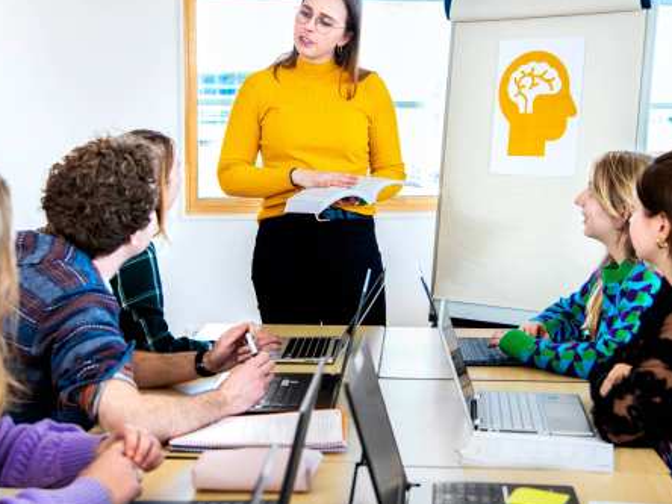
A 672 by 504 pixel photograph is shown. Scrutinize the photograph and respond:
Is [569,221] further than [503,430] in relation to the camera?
Yes

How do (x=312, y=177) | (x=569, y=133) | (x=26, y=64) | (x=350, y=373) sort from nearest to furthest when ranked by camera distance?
(x=350, y=373) < (x=312, y=177) < (x=569, y=133) < (x=26, y=64)

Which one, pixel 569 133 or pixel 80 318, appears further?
pixel 569 133

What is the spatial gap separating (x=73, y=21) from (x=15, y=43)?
10.1 inches

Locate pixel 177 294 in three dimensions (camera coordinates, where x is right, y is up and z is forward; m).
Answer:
(-0.69, -0.18, 4.25)

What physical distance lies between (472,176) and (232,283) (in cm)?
124

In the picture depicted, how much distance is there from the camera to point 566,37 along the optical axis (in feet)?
11.1

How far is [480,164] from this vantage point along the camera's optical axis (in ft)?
11.7

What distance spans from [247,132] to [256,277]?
450 millimetres

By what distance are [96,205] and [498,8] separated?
85.7 inches

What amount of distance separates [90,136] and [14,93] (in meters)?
0.35

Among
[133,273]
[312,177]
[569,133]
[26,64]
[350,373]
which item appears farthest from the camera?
[26,64]

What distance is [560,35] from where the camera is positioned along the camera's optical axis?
3402 millimetres

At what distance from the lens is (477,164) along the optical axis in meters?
3.59

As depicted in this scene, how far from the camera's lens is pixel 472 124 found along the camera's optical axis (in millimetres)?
3579

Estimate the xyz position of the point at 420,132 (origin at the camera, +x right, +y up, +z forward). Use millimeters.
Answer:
(374, 532, 4345)

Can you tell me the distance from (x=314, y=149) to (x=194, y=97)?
53.2 inches

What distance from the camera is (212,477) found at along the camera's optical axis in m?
1.45

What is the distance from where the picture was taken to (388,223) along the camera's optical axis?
4.27 meters

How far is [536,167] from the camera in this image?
11.4ft

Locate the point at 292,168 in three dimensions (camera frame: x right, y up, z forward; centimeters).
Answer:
(-13, 25, 295)

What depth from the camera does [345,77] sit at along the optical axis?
3.03 metres

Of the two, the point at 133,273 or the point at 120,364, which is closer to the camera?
the point at 120,364
